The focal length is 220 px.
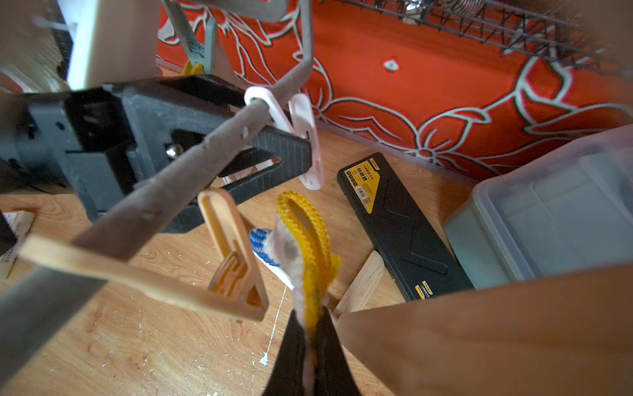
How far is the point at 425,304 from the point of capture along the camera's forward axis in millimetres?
73

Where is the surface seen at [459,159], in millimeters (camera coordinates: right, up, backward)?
(268, 57, -395)

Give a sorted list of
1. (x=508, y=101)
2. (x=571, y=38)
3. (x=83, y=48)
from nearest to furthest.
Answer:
(x=83, y=48) → (x=571, y=38) → (x=508, y=101)

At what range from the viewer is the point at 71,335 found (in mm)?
305

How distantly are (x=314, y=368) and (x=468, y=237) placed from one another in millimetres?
314

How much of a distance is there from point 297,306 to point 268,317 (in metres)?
0.262

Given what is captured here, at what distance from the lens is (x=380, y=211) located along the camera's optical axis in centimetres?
34.7

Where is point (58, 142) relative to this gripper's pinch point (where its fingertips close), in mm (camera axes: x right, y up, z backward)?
(-109, 71, 0)

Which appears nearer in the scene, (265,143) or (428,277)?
(265,143)

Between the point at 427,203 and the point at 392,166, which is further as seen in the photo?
the point at 392,166

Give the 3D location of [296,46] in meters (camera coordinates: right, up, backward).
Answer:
(-0.021, 0.223, -0.361)

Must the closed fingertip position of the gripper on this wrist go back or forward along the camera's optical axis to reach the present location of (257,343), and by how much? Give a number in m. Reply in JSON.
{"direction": "forward", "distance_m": 0.206}

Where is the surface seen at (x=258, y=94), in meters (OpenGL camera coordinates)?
(-0.026, 0.047, -0.113)

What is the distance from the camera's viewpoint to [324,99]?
42.3 cm

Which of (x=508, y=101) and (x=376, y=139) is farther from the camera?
(x=376, y=139)

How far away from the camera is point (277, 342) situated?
30.1 centimetres

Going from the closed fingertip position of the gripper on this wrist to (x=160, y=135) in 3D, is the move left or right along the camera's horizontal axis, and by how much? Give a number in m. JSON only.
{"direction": "left", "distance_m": 0.068}

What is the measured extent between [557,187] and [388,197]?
184mm

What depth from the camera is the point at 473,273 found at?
311 mm

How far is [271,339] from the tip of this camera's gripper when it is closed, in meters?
0.253

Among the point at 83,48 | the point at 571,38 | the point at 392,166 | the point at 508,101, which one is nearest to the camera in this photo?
the point at 83,48

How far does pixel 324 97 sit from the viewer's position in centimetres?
41.9

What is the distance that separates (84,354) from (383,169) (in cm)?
49.6

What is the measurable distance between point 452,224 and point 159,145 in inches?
14.50

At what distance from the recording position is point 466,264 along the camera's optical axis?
0.320 metres

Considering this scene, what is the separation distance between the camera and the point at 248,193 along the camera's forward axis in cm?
12.3

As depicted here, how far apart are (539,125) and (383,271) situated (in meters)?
0.279
